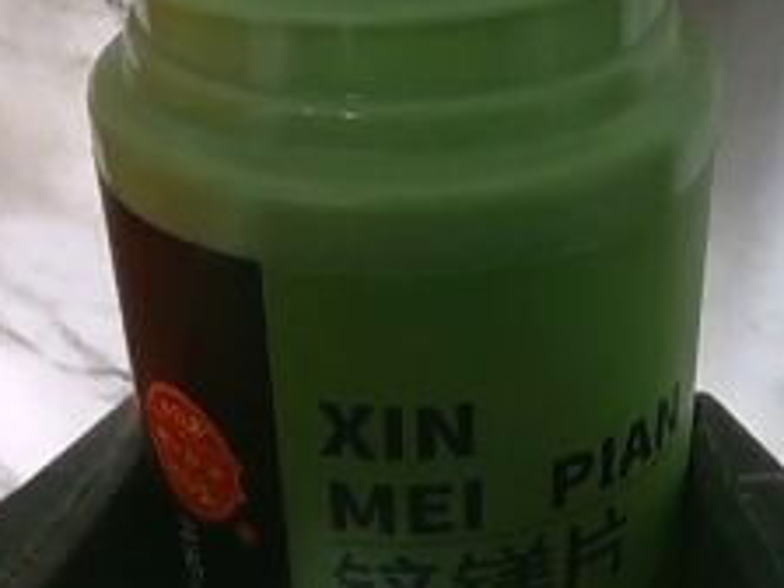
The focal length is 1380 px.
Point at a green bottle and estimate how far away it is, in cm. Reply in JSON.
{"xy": [404, 152], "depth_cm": 8.9}
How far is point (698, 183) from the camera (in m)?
0.103
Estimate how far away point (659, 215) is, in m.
0.098
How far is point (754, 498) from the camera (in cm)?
10.4
